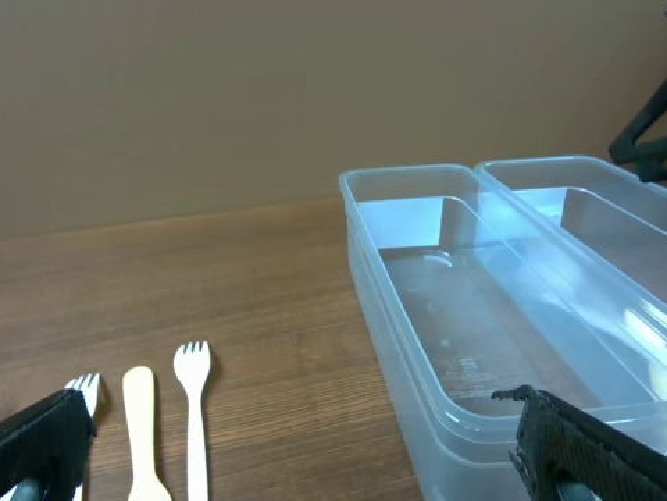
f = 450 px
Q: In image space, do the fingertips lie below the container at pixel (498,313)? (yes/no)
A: Yes
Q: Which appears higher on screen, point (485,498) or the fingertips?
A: The fingertips
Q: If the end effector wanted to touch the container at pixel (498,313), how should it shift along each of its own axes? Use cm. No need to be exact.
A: right by 17, down by 15, forward by 26
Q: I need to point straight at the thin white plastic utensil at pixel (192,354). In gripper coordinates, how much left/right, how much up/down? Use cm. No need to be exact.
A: left by 9, down by 16
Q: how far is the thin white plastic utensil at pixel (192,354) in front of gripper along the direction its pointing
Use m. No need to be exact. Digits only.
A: 0.22
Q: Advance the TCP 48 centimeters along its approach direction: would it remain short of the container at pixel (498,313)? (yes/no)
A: No
